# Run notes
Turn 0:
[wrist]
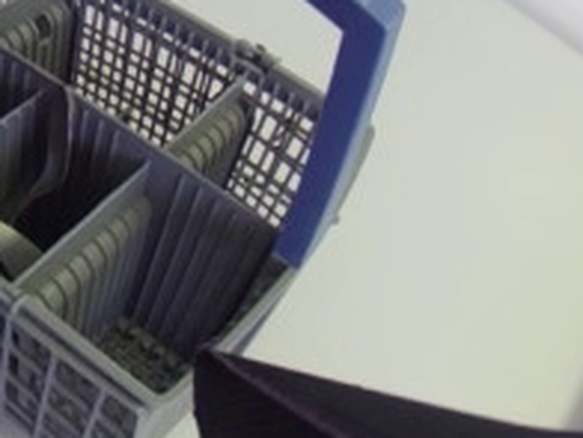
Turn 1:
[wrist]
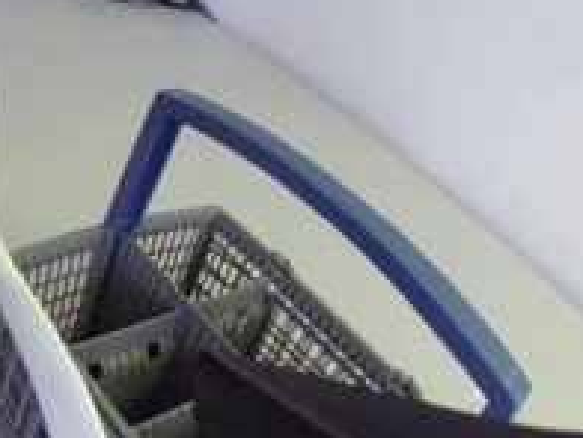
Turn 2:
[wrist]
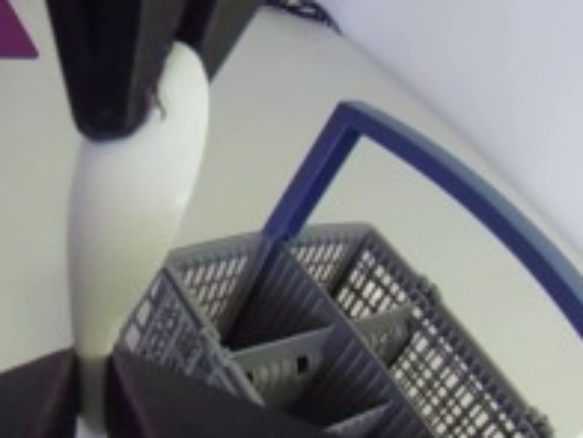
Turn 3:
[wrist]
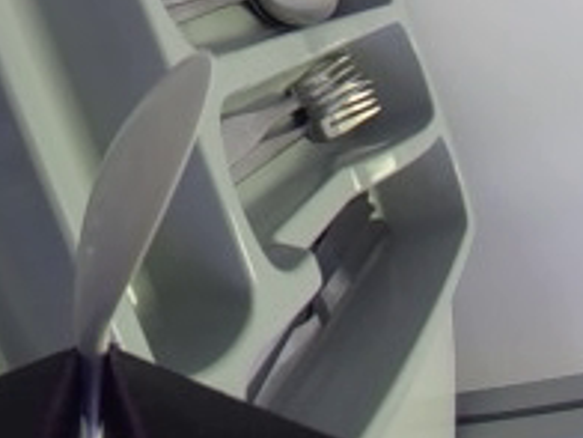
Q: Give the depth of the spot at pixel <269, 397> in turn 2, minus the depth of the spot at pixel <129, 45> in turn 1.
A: -56.2 cm.
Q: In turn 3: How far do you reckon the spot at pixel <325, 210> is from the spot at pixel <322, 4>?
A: ~12.3 cm.
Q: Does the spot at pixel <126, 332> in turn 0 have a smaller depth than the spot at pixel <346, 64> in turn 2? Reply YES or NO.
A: YES.
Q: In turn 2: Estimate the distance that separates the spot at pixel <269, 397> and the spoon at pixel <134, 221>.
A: ~25.6 cm.
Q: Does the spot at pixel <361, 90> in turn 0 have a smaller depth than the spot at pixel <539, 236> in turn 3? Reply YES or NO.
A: YES.
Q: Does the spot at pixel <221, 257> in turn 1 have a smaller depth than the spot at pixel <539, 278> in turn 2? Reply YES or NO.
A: NO.
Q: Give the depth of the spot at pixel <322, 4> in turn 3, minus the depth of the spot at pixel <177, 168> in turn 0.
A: 12.1 cm.
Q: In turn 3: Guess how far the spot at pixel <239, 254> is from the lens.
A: ~17.6 cm.
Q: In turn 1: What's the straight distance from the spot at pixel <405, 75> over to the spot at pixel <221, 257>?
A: ~56.1 cm.
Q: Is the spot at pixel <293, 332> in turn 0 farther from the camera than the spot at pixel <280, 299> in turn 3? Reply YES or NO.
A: YES.
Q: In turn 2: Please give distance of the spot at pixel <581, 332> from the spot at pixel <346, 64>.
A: ~81.2 cm.
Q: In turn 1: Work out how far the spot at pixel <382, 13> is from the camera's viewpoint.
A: ~89.2 cm.
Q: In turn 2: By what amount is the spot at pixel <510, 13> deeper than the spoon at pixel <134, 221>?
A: ~77.3 cm.
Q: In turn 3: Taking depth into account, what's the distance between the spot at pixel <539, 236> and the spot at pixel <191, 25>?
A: ~52.5 cm.
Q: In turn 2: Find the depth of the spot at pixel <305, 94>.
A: ~85.0 cm.
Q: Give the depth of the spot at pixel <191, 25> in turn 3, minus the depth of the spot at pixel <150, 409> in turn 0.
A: 8.7 cm.
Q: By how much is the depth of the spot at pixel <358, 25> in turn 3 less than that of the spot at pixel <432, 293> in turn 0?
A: 7.8 cm.
